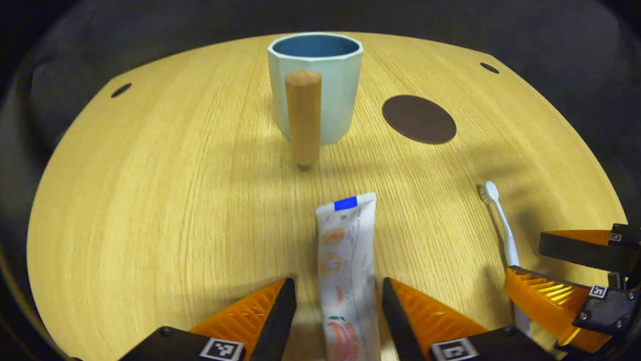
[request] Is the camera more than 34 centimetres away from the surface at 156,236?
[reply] no
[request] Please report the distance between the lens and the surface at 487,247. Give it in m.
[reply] 0.165 metres
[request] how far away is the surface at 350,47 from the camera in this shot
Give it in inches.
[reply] 7.2 inches
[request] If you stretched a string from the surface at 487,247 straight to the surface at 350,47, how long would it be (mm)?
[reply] 242 millimetres
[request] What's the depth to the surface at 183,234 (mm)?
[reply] 172 millimetres
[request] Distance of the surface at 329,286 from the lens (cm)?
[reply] 14.5 centimetres
